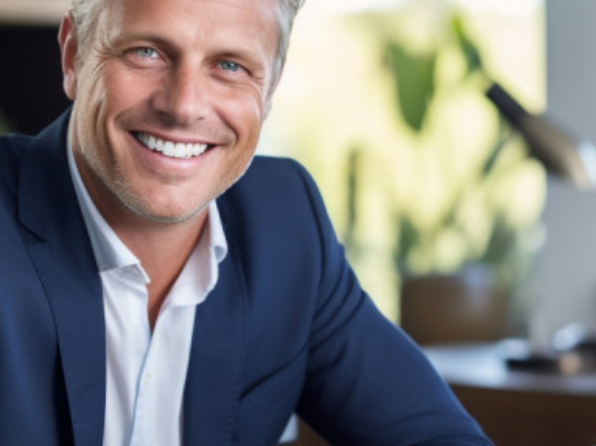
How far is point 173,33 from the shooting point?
4.85ft

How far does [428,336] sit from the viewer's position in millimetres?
3681

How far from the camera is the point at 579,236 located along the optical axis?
13.2 ft

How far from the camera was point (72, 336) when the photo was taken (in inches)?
56.8

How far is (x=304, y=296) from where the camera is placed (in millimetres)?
1667

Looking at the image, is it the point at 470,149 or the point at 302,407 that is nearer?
the point at 302,407

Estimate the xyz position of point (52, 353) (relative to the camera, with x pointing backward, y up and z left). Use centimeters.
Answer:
(-144, -13, 25)

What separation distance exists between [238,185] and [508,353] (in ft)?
5.39

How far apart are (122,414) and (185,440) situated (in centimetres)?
8

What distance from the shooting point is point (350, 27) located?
457 centimetres

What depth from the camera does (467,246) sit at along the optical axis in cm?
434

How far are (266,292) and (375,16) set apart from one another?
9.82 feet

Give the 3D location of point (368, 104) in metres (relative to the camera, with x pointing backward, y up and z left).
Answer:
(-4.59, 0.38, -0.22)

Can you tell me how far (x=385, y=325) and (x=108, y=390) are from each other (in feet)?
1.21

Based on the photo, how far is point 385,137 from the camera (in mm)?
4555

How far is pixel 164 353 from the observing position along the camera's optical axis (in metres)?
1.57

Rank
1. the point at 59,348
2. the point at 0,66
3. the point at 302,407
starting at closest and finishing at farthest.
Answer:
the point at 59,348, the point at 302,407, the point at 0,66

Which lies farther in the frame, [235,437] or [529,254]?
[529,254]

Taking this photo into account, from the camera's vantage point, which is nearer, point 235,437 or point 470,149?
point 235,437

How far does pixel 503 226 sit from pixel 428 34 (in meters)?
0.64

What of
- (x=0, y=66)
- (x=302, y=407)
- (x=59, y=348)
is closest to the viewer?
(x=59, y=348)

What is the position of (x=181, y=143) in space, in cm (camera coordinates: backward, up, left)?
(-151, 8, 12)

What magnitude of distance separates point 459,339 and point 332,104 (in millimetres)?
1220
